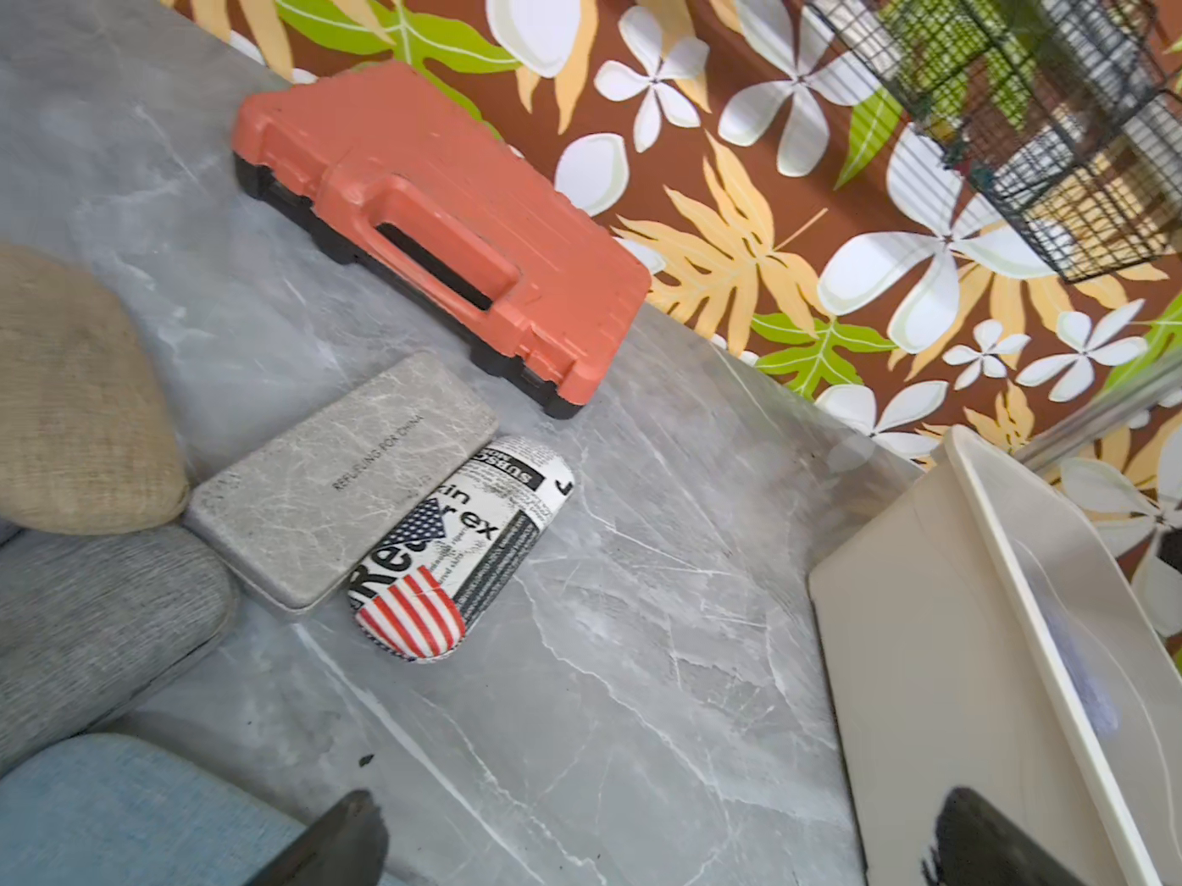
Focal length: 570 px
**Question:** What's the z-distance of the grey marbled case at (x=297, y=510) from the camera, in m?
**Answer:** 0.266 m

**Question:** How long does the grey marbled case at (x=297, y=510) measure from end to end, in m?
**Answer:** 0.156 m

